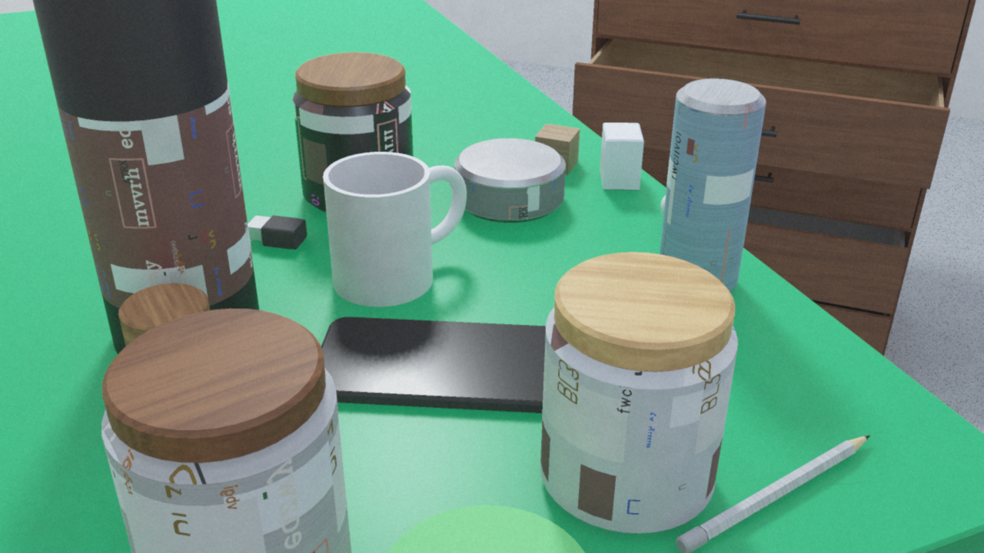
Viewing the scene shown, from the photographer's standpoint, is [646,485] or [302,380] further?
[646,485]

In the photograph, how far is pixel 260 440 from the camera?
349mm

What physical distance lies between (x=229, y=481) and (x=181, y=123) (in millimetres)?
225

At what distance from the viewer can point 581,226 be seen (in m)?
0.726

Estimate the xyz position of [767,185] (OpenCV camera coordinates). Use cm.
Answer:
(58.1, -19.2, 206.8)

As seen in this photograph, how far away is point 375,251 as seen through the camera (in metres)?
0.610

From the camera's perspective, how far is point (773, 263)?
2.074 metres

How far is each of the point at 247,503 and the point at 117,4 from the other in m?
0.251

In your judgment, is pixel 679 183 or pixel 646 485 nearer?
pixel 646 485

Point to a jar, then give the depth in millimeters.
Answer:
(636, 390), 413 millimeters

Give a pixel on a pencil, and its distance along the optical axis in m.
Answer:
(766, 496), 0.473 m

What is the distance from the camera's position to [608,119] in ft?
6.385

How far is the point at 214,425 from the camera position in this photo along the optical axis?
0.342m

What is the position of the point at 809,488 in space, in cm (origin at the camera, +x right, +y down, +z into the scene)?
(15.8, 10.6, 48.9)

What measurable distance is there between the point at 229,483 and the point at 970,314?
236.6 centimetres

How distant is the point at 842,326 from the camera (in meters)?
0.614

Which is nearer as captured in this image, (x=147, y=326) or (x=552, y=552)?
(x=552, y=552)

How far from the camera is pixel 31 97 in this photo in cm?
94.8

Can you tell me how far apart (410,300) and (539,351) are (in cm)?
10.5
